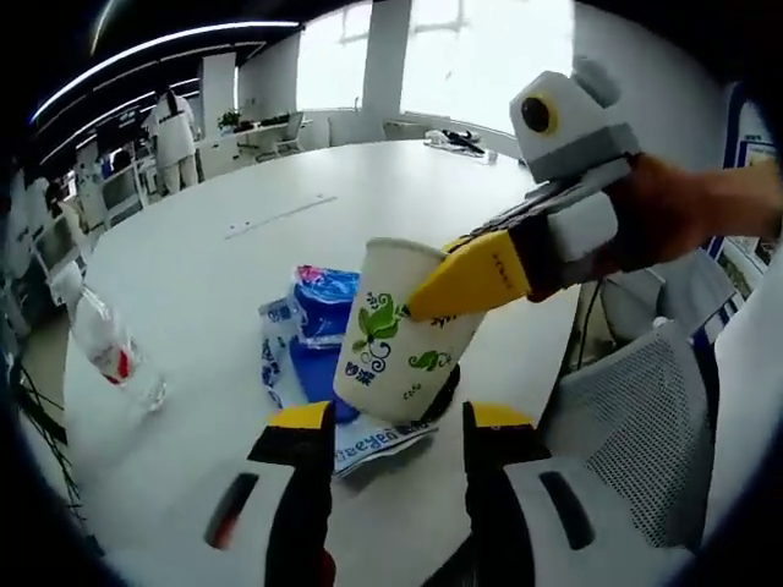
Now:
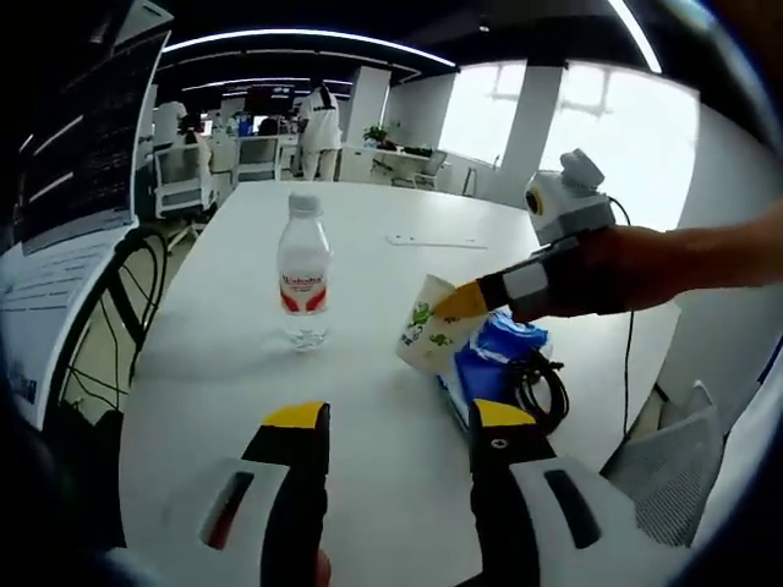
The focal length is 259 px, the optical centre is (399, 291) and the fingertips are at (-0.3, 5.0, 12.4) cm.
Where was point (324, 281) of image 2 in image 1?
[117, 344]
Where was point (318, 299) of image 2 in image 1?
[125, 362]
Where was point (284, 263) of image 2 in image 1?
[82, 345]
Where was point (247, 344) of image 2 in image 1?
[118, 423]
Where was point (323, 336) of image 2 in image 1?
[162, 386]
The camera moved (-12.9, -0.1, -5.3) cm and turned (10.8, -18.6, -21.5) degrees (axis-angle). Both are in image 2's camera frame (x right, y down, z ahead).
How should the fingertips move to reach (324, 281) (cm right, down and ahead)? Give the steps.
Match in image 1: (117, 344)
Lens distortion: too large to triangulate
Estimated depth ≈ 23.9 cm
Right of the camera ≈ -7.1 cm
Down from the camera ≈ -0.9 cm
Offset = (right, down, depth) − fingertips = (-7.1, -0.9, 23.9) − (-0.3, 5.0, 12.4) = (-6.8, -5.9, 11.5) cm
If I closed now, would that point be between the fingertips? no
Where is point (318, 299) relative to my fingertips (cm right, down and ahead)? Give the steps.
Match in image 1: (125, 362)
Lens distortion: too large to triangulate
Estimated depth ≈ 24.2 cm
Right of the camera ≈ -7.8 cm
Down from the camera ≈ 0.7 cm
Offset = (right, down, depth) − fingertips = (-7.8, 0.7, 24.2) − (-0.3, 5.0, 12.4) = (-7.5, -4.3, 11.8) cm
If I closed now, would that point be between the fingertips? no
